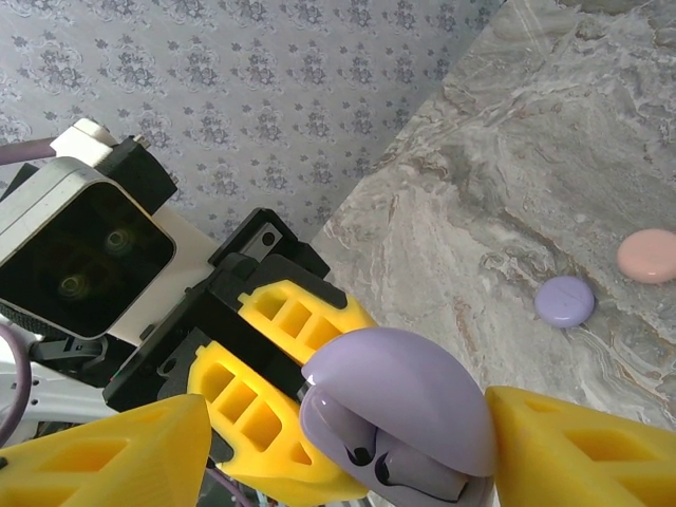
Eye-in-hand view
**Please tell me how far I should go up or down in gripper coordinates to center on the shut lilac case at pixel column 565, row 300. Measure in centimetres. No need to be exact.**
Shift 13 centimetres down.

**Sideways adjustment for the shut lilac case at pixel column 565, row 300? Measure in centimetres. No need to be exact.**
Maybe 21 centimetres to the right.

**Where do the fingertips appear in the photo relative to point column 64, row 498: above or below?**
In the photo, the fingertips are above point column 64, row 498.

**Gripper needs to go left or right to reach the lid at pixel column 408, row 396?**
Going by the photo, right.

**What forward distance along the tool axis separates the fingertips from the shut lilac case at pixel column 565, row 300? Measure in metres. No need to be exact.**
Around 0.25 metres to go.

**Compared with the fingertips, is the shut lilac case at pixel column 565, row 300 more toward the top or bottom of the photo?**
The shut lilac case at pixel column 565, row 300 is closer to the top edge than the fingertips.

